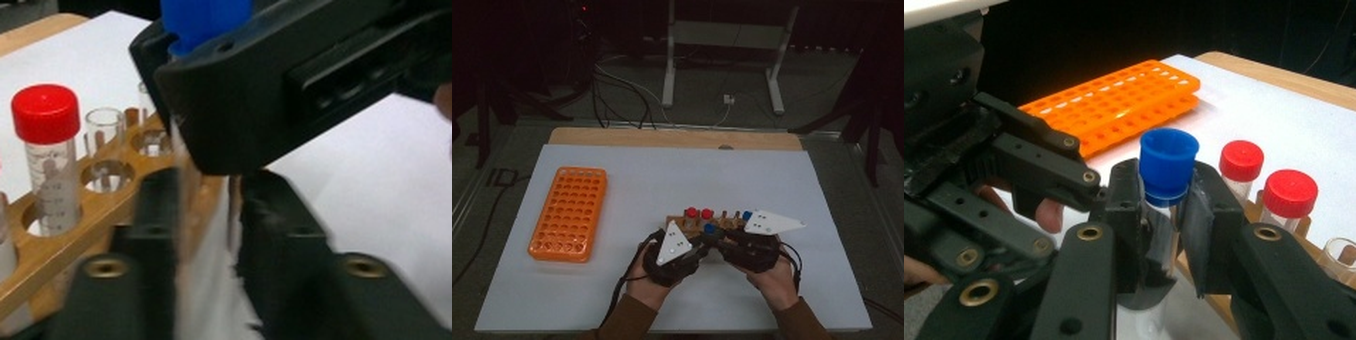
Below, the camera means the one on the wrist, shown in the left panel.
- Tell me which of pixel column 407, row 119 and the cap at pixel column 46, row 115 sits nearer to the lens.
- The cap at pixel column 46, row 115
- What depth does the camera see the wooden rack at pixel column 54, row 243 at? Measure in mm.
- 139mm
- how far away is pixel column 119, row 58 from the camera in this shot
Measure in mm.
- 448mm
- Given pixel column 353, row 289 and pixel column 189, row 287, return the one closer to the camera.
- Pixel column 353, row 289
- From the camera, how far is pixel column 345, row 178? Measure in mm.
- 324mm
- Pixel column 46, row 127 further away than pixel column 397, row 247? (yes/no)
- No
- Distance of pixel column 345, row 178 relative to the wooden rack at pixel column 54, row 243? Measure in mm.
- 238mm
